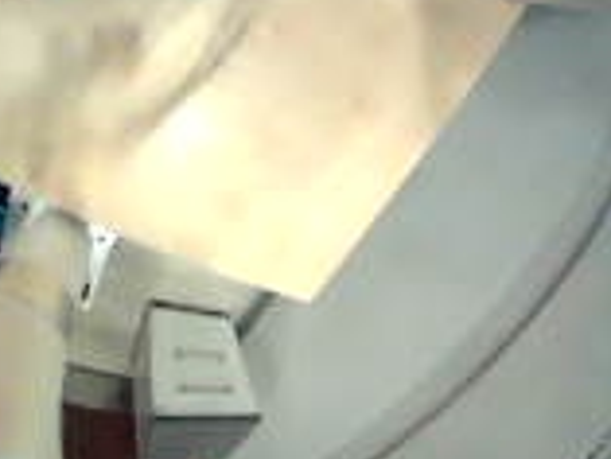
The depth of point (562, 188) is 22.6 inches.
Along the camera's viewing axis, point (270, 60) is 10.0 inches out.
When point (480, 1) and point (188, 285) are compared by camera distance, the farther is point (188, 285).
